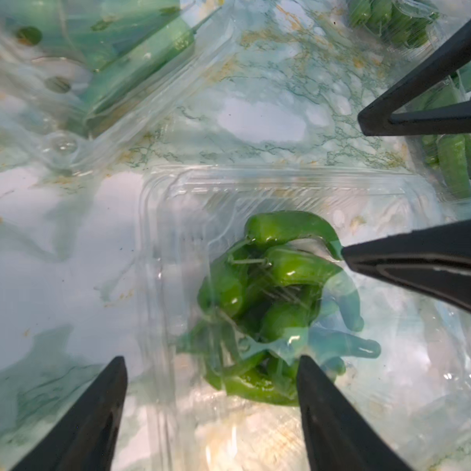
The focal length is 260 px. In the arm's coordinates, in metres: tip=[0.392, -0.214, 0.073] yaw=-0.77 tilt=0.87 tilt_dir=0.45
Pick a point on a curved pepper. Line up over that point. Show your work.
Curved pepper: pixel (271, 229)
Spot straight below the gripper: (165, 352)
Offset right in the image: about 0.048 m
Offset up in the image: about 0.062 m
Image right, in the arm's axes = (cos(yaw), sin(yaw)) = (cos(-0.77), sin(-0.77)) = (0.718, -0.696)
Image up, in the arm's axes = (-sin(yaw), cos(yaw)) = (0.696, 0.718)
Move = offset right * image right + offset up * image up = 0.048 * (0.718, -0.696) + 0.062 * (0.696, 0.718) = (0.078, 0.011) m
New position = tip + move = (0.392, -0.214) + (0.078, 0.011) = (0.470, -0.203) m
Length of the move = sqrt(0.078^2 + 0.011^2) = 0.079 m
Lined up before moving (within 0.02 m)? 0.079 >= 0.02, so no
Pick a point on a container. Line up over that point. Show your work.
Container: pixel (66, 74)
Spot straight below the gripper: (165, 352)
Offset right in the image: about -0.073 m
Offset up in the image: about 0.155 m
Image right, in the arm's axes = (cos(yaw), sin(yaw)) = (cos(-0.77), sin(-0.77)) = (0.718, -0.696)
Image up, in the arm's axes = (-sin(yaw), cos(yaw)) = (0.696, 0.718)
Move = offset right * image right + offset up * image up = -0.073 * (0.718, -0.696) + 0.155 * (0.696, 0.718) = (0.055, 0.162) m
New position = tip + move = (0.392, -0.214) + (0.055, 0.162) = (0.447, -0.052) m
Length of the move = sqrt(0.055^2 + 0.162^2) = 0.171 m
Lined up before moving (within 0.02 m)? 0.171 >= 0.02, so no
